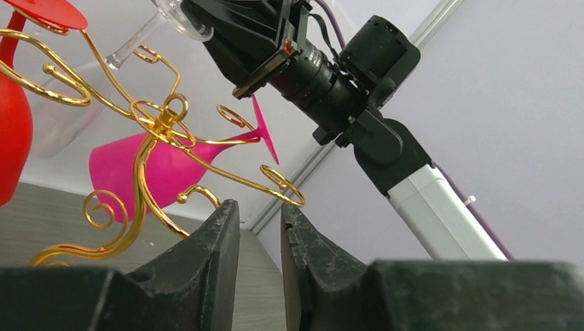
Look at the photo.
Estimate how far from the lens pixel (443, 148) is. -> around 0.852 metres
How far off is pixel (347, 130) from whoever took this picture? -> around 0.365 metres
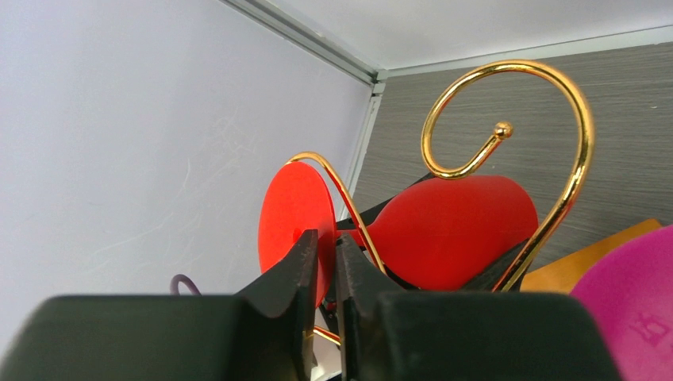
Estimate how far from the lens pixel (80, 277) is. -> around 0.523 metres
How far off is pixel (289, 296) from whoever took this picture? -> around 0.076 metres
